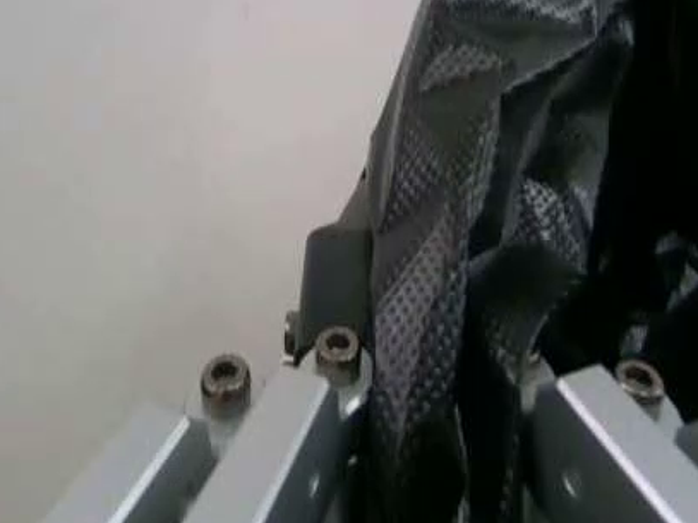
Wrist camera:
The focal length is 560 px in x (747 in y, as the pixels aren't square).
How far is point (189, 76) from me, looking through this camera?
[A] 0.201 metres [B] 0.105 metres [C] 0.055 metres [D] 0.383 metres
D
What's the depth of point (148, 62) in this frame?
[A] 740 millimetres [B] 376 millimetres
B
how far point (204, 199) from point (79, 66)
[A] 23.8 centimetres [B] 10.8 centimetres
B
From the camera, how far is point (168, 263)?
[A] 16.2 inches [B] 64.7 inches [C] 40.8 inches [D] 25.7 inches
A
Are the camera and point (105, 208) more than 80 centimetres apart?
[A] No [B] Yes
A
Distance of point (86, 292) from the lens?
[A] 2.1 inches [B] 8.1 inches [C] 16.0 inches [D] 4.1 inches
C
